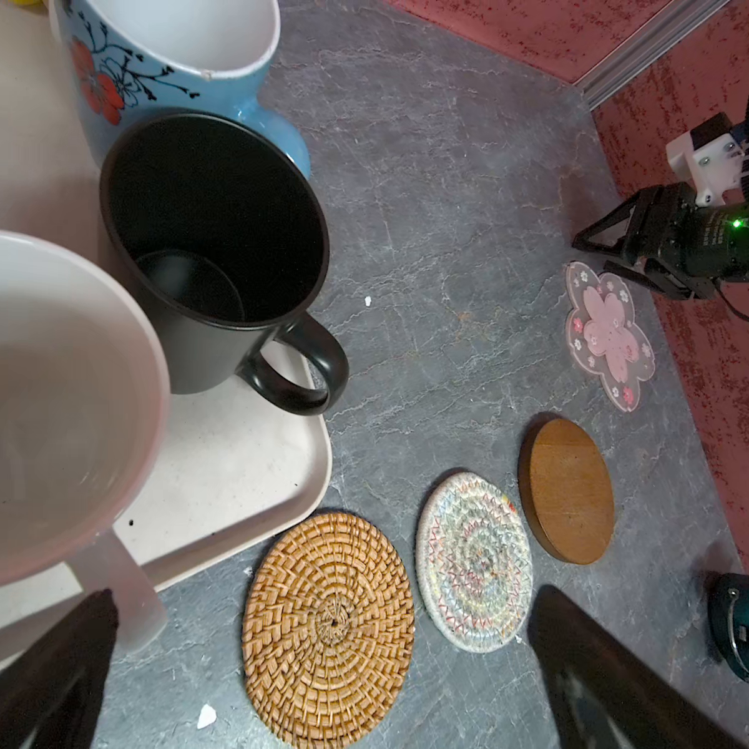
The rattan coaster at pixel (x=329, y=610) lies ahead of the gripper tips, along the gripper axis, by 90 millimeters.
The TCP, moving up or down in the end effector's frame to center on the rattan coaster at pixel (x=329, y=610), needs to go 125 millimeters down.
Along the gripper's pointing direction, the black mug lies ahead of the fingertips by 171 millimeters.
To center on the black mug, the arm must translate left.
